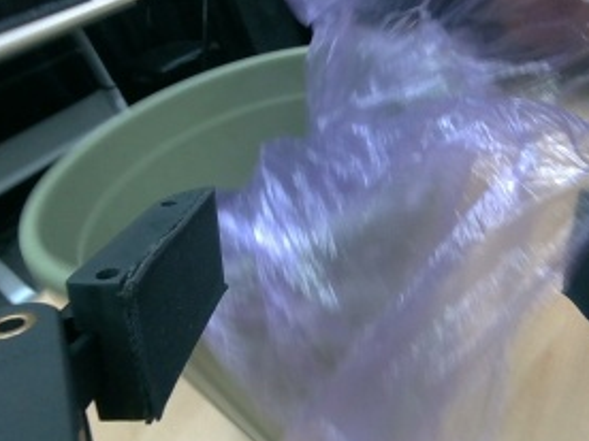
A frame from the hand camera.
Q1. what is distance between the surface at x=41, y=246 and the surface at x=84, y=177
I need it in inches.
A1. 2.9 in.

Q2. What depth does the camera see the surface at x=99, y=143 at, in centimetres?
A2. 28.7 cm.

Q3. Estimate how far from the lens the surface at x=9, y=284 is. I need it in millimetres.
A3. 1738 mm.

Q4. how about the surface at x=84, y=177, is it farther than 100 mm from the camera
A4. Yes.

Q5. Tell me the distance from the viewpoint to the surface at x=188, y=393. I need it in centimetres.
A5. 36.9 cm.

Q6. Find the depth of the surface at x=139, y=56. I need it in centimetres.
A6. 210.6 cm.

